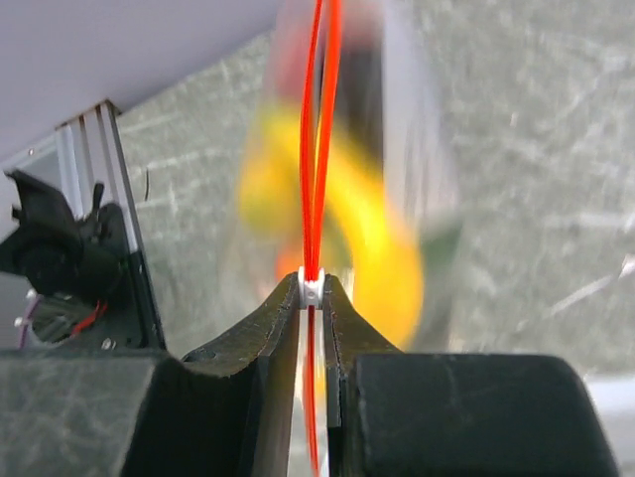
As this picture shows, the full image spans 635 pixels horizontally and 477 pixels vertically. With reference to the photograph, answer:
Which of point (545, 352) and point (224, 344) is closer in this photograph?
point (224, 344)

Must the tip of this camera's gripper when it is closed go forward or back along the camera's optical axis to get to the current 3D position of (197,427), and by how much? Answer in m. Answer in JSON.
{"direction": "back", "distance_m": 0.105}

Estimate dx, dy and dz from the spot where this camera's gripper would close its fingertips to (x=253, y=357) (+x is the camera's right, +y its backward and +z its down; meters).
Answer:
(-0.008, 0.076, 0.004)

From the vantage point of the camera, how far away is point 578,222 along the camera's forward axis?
1.140 feet

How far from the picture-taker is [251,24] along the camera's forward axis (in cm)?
57.9

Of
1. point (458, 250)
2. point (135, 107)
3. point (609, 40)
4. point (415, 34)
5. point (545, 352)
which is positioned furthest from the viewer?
point (135, 107)

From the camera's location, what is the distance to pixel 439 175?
15.78 inches

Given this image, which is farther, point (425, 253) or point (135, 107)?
point (135, 107)

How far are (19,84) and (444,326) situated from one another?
0.616m

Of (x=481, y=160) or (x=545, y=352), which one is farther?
(x=481, y=160)

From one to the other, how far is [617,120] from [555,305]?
0.660ft

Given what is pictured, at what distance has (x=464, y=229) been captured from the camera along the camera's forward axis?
0.371 meters

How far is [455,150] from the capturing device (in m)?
0.408

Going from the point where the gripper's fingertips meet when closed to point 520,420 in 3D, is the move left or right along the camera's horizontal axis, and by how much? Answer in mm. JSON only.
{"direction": "right", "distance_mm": 21}

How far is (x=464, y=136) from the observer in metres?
0.412

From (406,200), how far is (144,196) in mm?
328

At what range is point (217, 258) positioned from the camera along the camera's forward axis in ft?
1.401

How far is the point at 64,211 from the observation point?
14.43 inches

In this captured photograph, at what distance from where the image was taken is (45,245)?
33.7cm

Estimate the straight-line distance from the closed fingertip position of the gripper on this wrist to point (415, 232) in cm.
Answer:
25.0

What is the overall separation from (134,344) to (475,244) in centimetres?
35.4

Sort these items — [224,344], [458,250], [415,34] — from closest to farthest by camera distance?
[224,344], [458,250], [415,34]

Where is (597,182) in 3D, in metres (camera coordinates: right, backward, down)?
(0.252, -0.357, -0.050)

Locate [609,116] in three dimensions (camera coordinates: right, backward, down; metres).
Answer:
(0.280, -0.380, -0.118)

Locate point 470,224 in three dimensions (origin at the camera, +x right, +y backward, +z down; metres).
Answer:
(0.139, -0.371, -0.012)

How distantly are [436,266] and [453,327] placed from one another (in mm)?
57

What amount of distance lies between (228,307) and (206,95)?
309 millimetres
